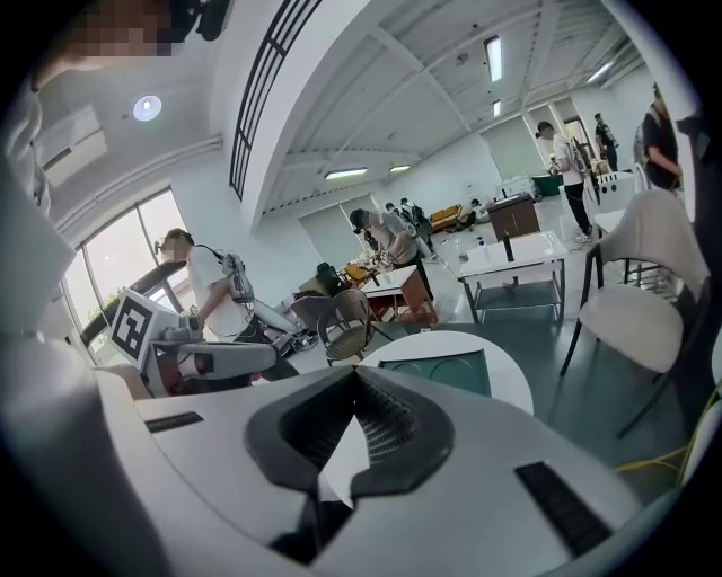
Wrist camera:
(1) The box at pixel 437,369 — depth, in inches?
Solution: Approx. 12.2 inches
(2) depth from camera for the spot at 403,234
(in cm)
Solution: Approx. 183.8 centimetres
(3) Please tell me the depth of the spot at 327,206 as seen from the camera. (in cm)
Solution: Approx. 446.0 centimetres
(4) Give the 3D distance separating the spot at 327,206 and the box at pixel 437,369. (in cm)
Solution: Approx. 485.2 centimetres
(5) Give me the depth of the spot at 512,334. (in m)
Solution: Approx. 0.995 metres
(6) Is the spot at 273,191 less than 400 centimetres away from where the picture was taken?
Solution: Yes
